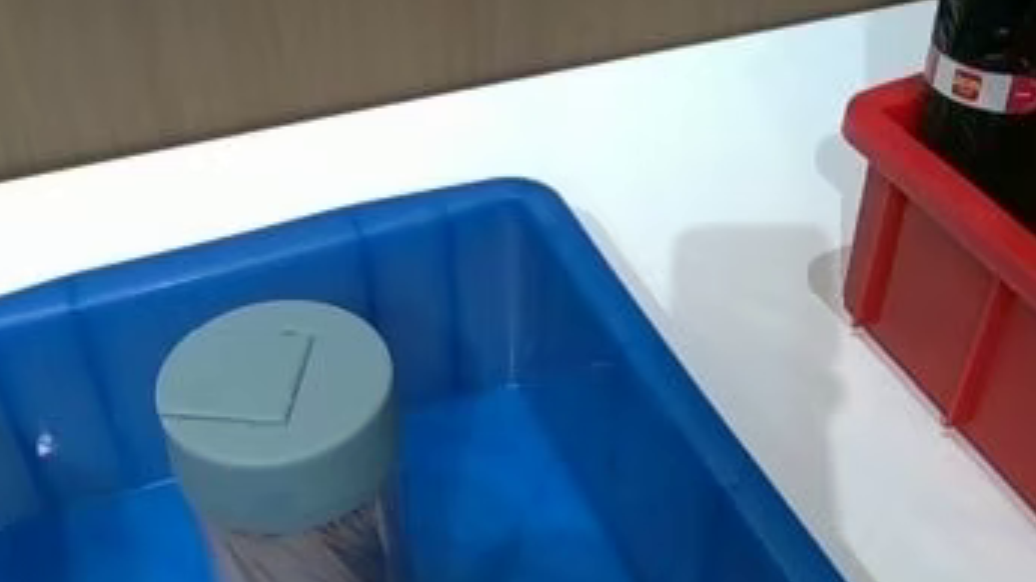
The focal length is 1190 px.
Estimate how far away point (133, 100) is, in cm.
46.1
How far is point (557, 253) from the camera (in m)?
0.294
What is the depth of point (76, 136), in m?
0.462
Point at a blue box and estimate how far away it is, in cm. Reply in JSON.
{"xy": [593, 526], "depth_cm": 30.7}
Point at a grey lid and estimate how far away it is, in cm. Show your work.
Location: (280, 391)
Opposite edges: (169, 444), (390, 388)
Size in the image = √((390 − 169)² + (444 − 388)²) = 228 px
Real size ≈ 4.4 cm
Distance from the camera = focal length × real size ÷ size in the image = 1190 × 4.4 ÷ 228 = 23.0 cm
